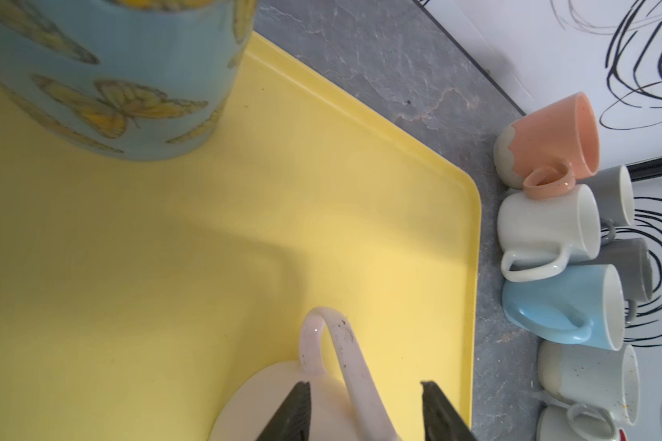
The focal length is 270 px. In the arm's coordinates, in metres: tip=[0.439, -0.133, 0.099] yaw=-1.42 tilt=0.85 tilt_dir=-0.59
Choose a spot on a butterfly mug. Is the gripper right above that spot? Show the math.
Butterfly mug: pixel (120, 73)
Going straight down, the gripper lands at: (276, 345)
Gap right in the image ~ -0.072 m
Gap up in the image ~ 0.091 m
Image right, in the arm's axes = (cos(yaw), sin(yaw)) = (cos(-1.42), sin(-1.42)) = (0.150, -0.989)
Image up, in the arm's axes = (-sin(yaw), cos(yaw)) = (0.989, 0.150)
Move = gap right * image right + gap up * image up = -0.072 * (0.150, -0.989) + 0.091 * (0.989, 0.150) = (0.079, 0.085) m
New position = tip + move = (0.439, -0.133) + (0.079, 0.085) = (0.518, -0.048) m
Distance to move = sqrt(0.079**2 + 0.085**2) = 0.116 m
Lined up (within 0.02 m)? 0.116 >= 0.02, so no
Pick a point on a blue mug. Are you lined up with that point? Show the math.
Blue mug: pixel (569, 307)
Going straight down, the gripper lands at: (276, 345)
Gap right in the image ~ 0.274 m
Gap up in the image ~ 0.009 m
Image right, in the arm's axes = (cos(yaw), sin(yaw)) = (cos(-1.42), sin(-1.42)) = (0.150, -0.989)
Image up, in the arm's axes = (-sin(yaw), cos(yaw)) = (0.989, 0.150)
Move = gap right * image right + gap up * image up = 0.274 * (0.150, -0.989) + 0.009 * (0.989, 0.150) = (0.050, -0.270) m
New position = tip + move = (0.439, -0.133) + (0.050, -0.270) = (0.489, -0.403) m
Distance to move = sqrt(0.050**2 + (-0.270)**2) = 0.275 m
Lined up (within 0.02 m)? 0.275 >= 0.02, so no
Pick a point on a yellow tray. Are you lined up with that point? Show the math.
Yellow tray: pixel (162, 269)
Going straight down, the gripper lands at: (276, 345)
Gap right in the image ~ -0.059 m
Gap up in the image ~ 0.043 m
Image right, in the arm's axes = (cos(yaw), sin(yaw)) = (cos(-1.42), sin(-1.42)) = (0.150, -0.989)
Image up, in the arm's axes = (-sin(yaw), cos(yaw)) = (0.989, 0.150)
Move = gap right * image right + gap up * image up = -0.059 * (0.150, -0.989) + 0.043 * (0.989, 0.150) = (0.034, 0.065) m
New position = tip + move = (0.439, -0.133) + (0.034, 0.065) = (0.473, -0.068) m
Distance to move = sqrt(0.034**2 + 0.065**2) = 0.073 m
Lined up (within 0.02 m)? 0.073 >= 0.02, so no
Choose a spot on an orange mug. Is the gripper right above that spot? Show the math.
Orange mug: pixel (548, 145)
Going straight down, the gripper lands at: (276, 345)
Gap right in the image ~ 0.277 m
Gap up in the image ~ 0.175 m
Image right, in the arm's axes = (cos(yaw), sin(yaw)) = (cos(-1.42), sin(-1.42)) = (0.150, -0.989)
Image up, in the arm's axes = (-sin(yaw), cos(yaw)) = (0.989, 0.150)
Move = gap right * image right + gap up * image up = 0.277 * (0.150, -0.989) + 0.175 * (0.989, 0.150) = (0.215, -0.248) m
New position = tip + move = (0.439, -0.133) + (0.215, -0.248) = (0.654, -0.381) m
Distance to move = sqrt(0.215**2 + (-0.248)**2) = 0.328 m
Lined up (within 0.02 m)? 0.328 >= 0.02, so no
